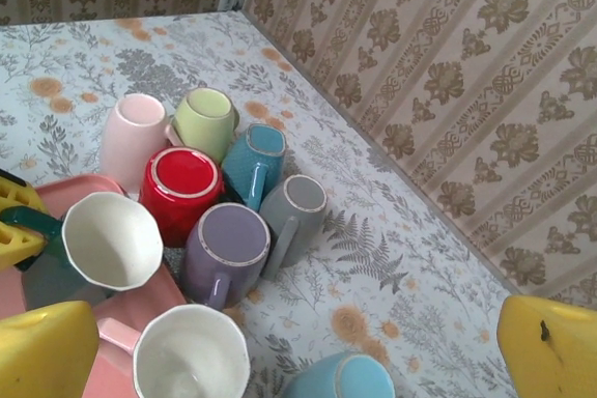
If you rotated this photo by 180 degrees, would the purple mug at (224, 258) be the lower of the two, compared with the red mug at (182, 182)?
no
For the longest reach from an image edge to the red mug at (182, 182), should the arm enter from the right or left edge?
right
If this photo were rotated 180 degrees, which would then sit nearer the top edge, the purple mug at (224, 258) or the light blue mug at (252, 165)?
the purple mug
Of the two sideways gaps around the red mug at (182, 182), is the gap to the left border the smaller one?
yes
